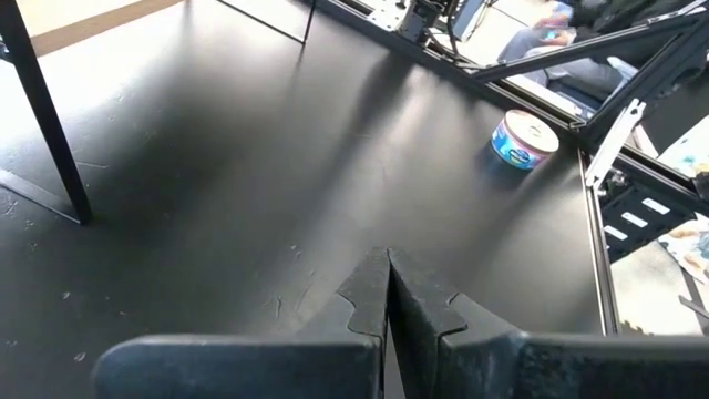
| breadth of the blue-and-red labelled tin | 7.8 centimetres |
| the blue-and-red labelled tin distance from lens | 48.7 centimetres |
